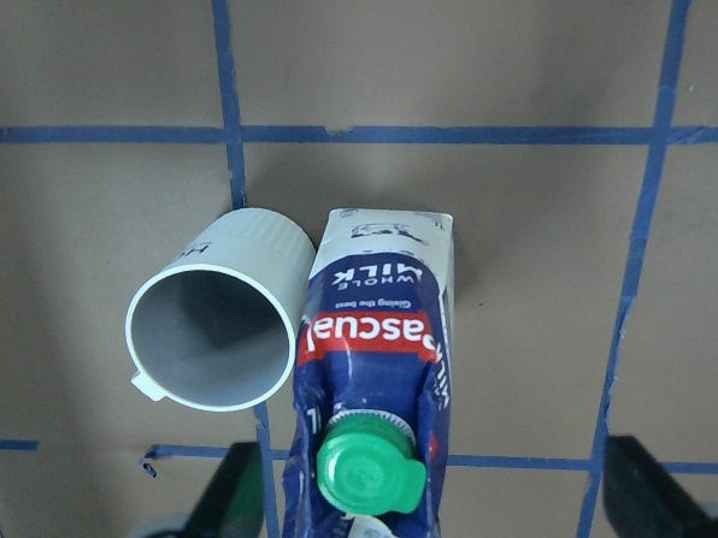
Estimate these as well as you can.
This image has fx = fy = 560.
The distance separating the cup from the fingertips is 8.7 inches.
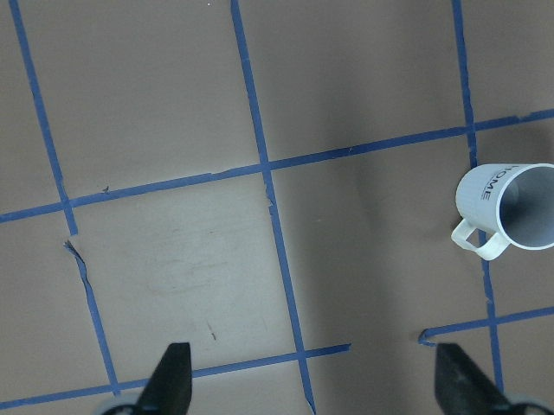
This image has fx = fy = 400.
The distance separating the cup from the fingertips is 11.6 inches.
